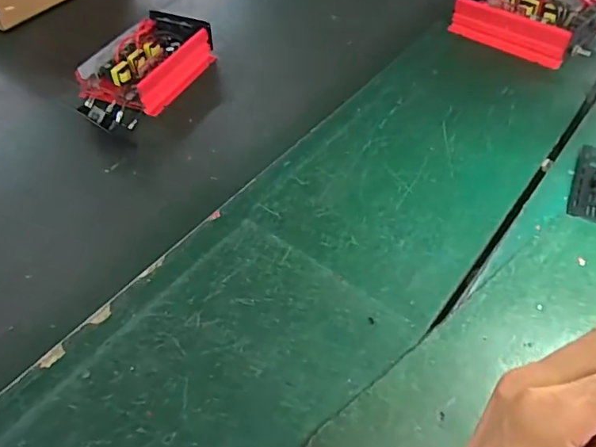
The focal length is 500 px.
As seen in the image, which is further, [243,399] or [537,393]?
[243,399]

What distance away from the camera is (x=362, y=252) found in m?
0.59

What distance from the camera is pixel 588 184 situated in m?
0.64

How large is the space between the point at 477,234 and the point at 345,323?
0.19m

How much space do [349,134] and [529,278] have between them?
0.30 meters

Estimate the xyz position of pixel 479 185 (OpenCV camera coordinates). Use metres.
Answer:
(0.229, -0.050, 0.648)

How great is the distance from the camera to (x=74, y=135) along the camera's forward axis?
1.05 metres

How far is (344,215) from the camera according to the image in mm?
630

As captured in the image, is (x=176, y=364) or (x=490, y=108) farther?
(x=490, y=108)

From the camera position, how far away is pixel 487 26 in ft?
2.82

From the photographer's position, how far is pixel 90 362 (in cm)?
49.9

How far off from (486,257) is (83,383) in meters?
0.45

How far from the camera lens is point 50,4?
3.238 ft

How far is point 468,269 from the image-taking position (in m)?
0.57

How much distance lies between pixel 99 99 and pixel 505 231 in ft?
2.04

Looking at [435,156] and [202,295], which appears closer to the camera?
[202,295]

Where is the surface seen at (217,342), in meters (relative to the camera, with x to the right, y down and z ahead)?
(-0.084, 0.123, 0.518)

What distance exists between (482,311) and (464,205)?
0.468 ft

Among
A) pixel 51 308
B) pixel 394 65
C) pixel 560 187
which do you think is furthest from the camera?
pixel 51 308

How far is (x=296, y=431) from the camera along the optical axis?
1.508 feet

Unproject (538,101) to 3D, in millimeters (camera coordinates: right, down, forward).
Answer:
(358, -183, 763)

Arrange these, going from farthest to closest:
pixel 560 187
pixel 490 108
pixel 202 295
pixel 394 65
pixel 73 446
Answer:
pixel 394 65, pixel 490 108, pixel 560 187, pixel 202 295, pixel 73 446

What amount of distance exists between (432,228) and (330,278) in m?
0.14
